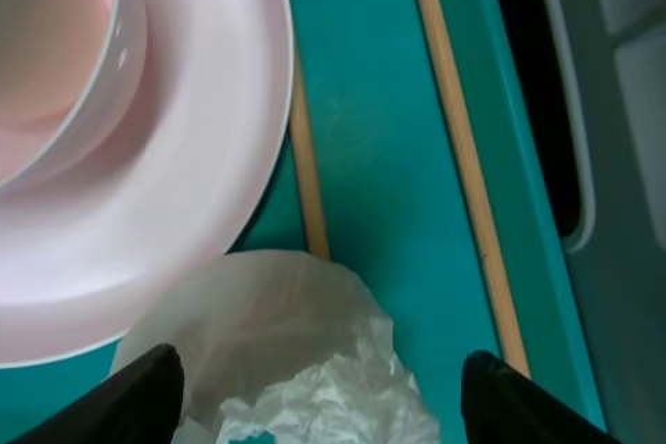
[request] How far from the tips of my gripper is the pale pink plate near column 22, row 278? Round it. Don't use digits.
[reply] Eleven centimetres.
